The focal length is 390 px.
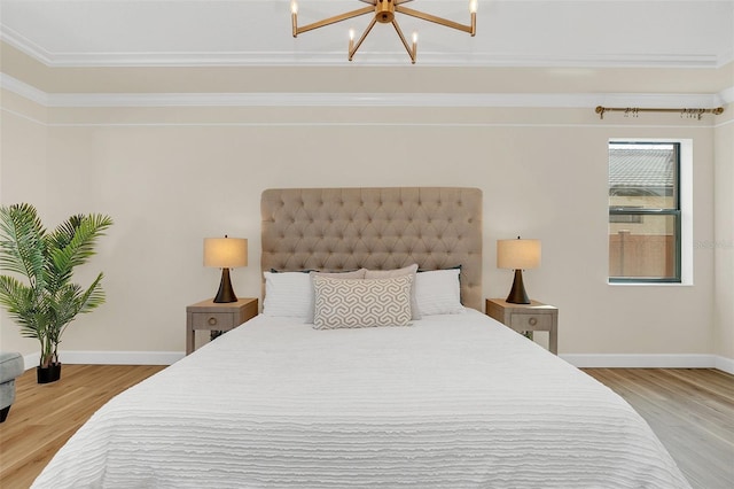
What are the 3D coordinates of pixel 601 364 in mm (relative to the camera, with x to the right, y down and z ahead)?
(2174, 1111, 3654)

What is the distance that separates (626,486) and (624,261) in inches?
124

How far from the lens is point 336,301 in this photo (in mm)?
2609

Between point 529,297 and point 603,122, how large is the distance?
1800mm

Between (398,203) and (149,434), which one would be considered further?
(398,203)

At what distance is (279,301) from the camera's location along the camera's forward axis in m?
3.00

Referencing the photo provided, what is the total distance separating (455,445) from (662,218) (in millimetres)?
3790

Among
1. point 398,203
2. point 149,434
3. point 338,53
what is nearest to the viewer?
point 149,434

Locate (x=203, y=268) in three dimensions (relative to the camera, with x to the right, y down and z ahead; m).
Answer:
(-1.54, 0.22, 3.72)

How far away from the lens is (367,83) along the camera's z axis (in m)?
3.42

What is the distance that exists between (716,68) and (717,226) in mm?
1438

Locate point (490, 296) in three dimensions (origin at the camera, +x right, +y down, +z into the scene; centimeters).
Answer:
(115, 49, 369)

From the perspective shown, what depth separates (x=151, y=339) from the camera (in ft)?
12.2

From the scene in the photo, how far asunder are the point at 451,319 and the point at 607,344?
1.93m

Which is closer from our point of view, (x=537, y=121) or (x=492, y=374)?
(x=492, y=374)

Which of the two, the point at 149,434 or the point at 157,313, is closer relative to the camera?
the point at 149,434

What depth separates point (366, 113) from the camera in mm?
3703

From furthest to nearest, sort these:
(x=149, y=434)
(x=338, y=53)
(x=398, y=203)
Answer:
(x=398, y=203), (x=338, y=53), (x=149, y=434)

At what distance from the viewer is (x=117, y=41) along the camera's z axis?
2.85 metres

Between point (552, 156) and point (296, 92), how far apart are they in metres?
2.46

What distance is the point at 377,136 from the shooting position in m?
3.71

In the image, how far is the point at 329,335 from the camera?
91.5 inches

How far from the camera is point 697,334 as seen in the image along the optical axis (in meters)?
3.67
